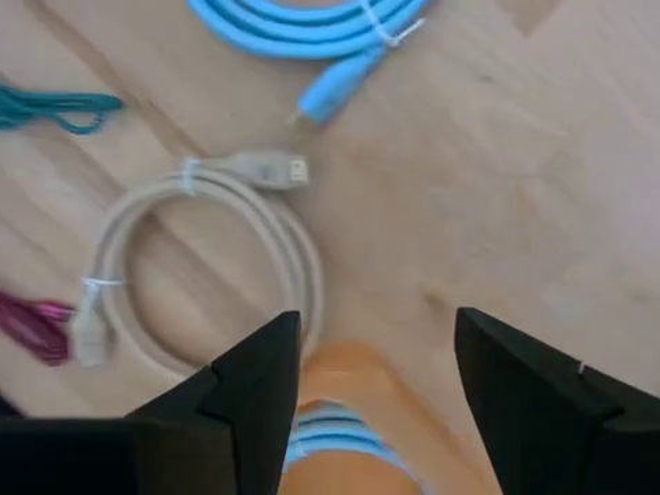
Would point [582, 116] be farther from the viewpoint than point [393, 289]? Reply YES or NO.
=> NO
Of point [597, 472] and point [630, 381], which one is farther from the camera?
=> point [630, 381]
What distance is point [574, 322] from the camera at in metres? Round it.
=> 0.22
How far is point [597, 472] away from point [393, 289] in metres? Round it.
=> 0.18
